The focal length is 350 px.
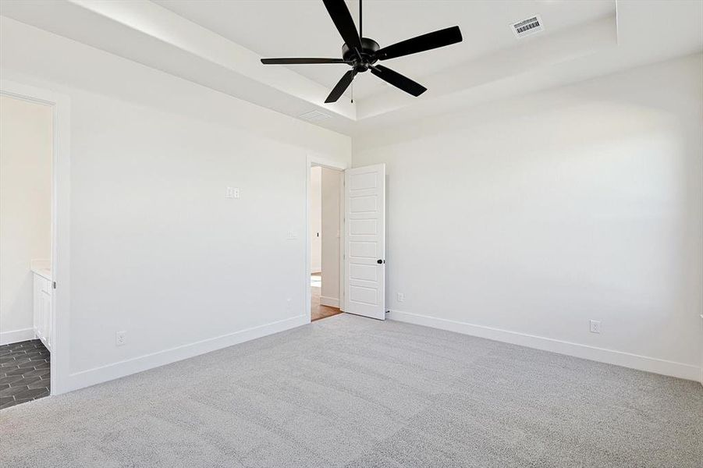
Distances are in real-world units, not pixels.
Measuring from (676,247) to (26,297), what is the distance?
6987 mm

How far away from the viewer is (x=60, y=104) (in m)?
2.81

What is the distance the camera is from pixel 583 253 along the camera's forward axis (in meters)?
3.69

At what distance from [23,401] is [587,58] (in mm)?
5539

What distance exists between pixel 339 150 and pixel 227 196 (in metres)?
2.19

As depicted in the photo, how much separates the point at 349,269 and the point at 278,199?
1730 millimetres

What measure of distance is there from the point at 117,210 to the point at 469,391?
345 centimetres

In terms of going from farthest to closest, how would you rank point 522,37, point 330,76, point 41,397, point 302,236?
point 302,236, point 330,76, point 522,37, point 41,397

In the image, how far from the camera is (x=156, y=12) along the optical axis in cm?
283

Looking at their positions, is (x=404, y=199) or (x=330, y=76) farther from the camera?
(x=404, y=199)

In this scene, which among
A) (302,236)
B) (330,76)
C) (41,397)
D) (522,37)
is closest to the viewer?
(41,397)

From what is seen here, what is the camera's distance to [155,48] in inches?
118

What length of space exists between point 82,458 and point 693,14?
4996mm

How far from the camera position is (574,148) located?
3744 mm

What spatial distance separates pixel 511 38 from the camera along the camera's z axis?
3361mm

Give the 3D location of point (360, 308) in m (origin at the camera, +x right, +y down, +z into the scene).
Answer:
(0.13, 1.17, 5.48)

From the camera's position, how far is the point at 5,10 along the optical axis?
2482 millimetres

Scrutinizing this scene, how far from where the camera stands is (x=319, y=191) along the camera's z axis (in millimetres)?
10938

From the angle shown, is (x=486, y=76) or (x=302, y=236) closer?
(x=486, y=76)

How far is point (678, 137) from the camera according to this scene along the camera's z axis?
10.5ft

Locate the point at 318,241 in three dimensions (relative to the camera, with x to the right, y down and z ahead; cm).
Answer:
(-101, 23, 1079)

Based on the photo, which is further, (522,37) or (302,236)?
(302,236)

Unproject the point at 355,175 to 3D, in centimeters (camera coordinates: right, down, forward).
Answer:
(6, -93, 554)
